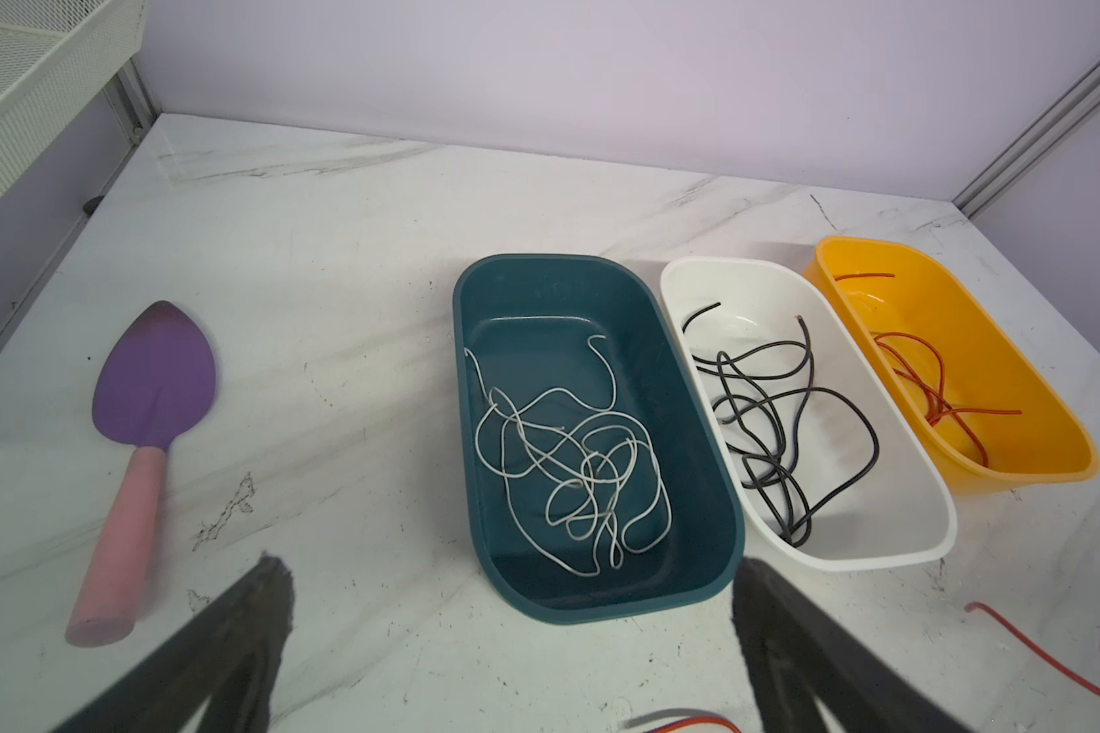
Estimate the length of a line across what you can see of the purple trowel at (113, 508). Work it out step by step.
Physical size: about 19.8 cm
Endpoints: (67, 640), (183, 312)
Apparent size = sqrt((183 - 67)^2 + (640 - 312)^2) = 348 px
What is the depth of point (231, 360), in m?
0.335
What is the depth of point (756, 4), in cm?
49.1
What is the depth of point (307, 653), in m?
0.244
